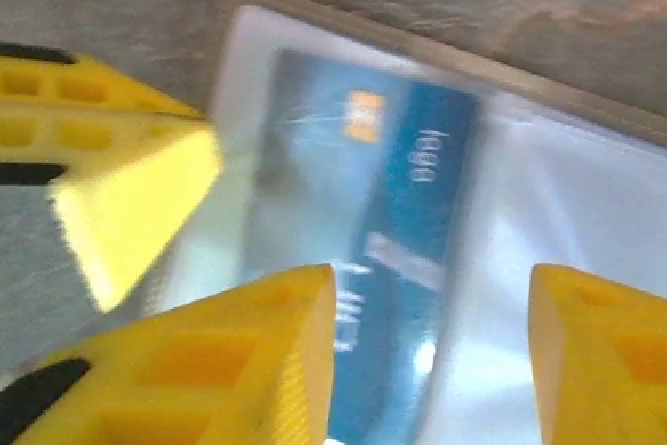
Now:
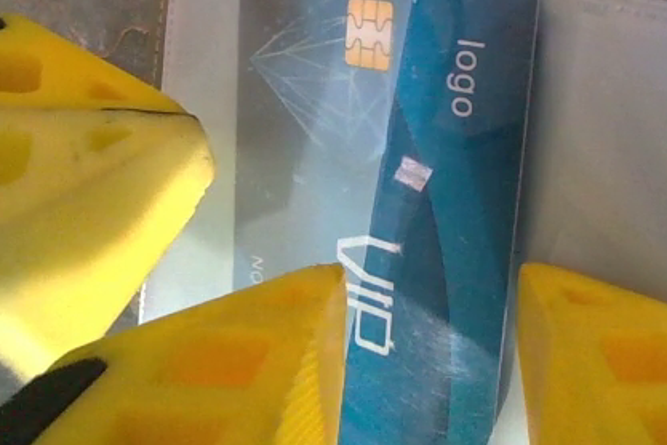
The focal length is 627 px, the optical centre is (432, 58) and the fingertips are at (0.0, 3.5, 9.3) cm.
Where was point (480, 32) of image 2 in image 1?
[446, 126]
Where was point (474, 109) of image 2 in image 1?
[437, 177]
